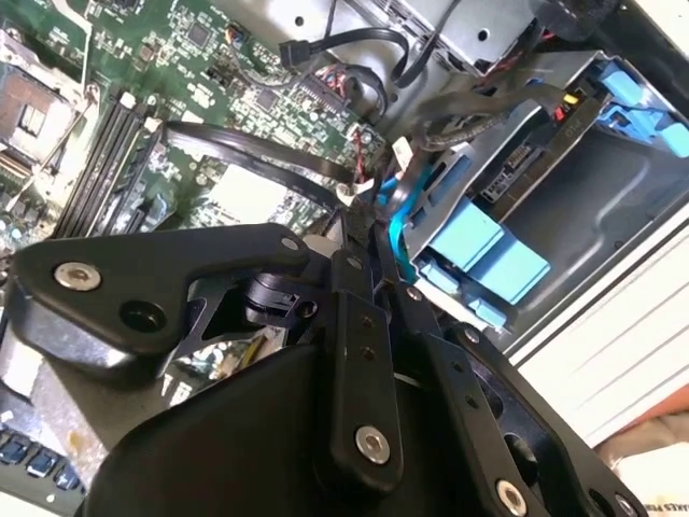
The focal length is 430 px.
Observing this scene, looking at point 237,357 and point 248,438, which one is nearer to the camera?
point 248,438

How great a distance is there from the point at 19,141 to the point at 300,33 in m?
0.223

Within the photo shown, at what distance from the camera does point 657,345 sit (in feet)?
1.298

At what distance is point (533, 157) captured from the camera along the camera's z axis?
180 millimetres

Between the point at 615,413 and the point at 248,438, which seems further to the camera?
the point at 615,413

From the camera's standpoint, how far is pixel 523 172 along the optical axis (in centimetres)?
18.3

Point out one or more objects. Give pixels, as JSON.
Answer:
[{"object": "thin dark cable", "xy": [405, 192]}]

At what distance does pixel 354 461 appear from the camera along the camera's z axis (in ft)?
0.196

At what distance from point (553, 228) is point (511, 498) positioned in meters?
0.201

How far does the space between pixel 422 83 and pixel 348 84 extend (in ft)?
0.180

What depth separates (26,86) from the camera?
0.295 m

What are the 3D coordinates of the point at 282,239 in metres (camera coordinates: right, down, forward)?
(-0.016, -0.005, 0.110)

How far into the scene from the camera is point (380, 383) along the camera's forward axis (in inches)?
3.01

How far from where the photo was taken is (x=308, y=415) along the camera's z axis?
0.237ft

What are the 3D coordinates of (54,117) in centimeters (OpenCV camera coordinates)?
(-20.8, -10.1, 30.4)

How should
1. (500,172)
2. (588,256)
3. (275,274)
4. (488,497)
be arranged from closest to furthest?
1. (488,497)
2. (275,274)
3. (500,172)
4. (588,256)

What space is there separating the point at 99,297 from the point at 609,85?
0.181 meters

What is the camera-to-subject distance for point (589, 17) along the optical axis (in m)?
0.164
